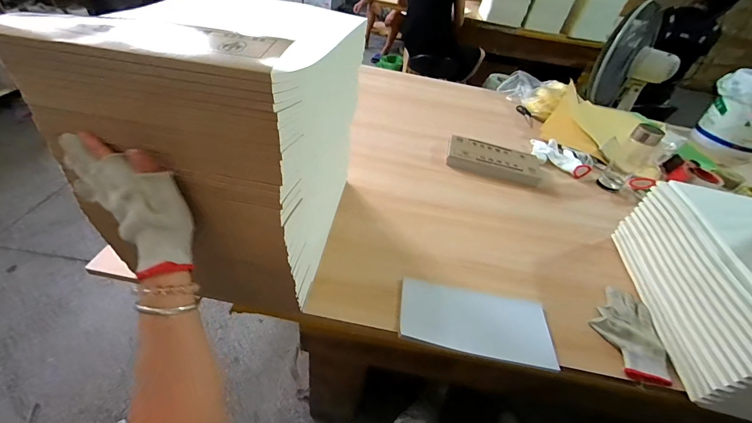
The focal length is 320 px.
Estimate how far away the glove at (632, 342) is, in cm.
59.5
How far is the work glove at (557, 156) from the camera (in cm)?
104.0
